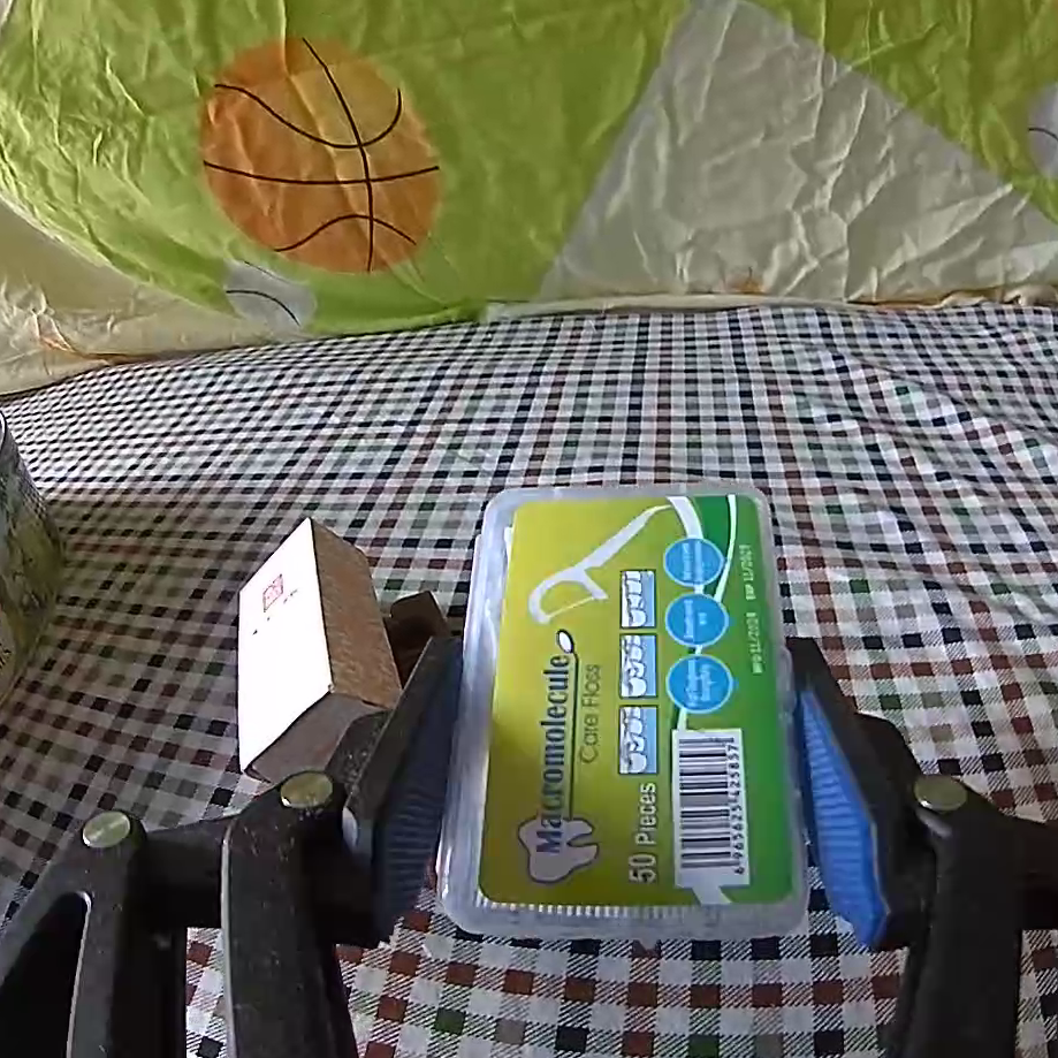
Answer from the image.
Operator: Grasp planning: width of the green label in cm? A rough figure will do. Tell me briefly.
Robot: About 4 cm, judging by the image.
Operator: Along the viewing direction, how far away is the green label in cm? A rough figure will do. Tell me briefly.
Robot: Maybe 10 cm.
